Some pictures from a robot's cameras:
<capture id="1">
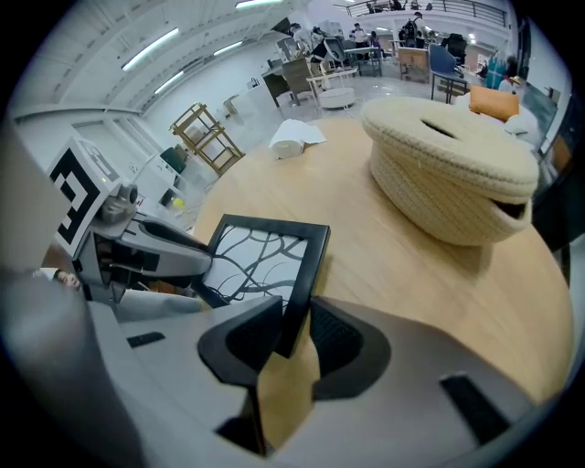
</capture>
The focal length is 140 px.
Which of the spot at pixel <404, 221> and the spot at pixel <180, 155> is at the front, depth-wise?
spot at pixel <404, 221>
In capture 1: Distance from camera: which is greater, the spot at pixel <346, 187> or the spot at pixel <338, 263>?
spot at pixel <346, 187>
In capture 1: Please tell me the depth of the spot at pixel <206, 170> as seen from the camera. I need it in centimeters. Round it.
188
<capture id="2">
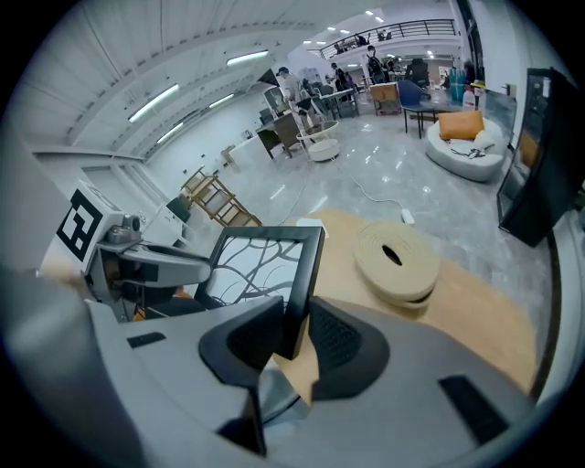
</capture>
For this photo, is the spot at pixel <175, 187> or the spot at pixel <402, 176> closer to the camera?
spot at pixel <402, 176>
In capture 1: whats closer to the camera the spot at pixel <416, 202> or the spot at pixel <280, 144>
spot at pixel <416, 202>
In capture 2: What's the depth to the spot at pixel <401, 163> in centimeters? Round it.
118
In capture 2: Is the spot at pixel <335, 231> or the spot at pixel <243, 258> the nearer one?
spot at pixel <243, 258>
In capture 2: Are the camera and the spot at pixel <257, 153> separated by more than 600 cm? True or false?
False.
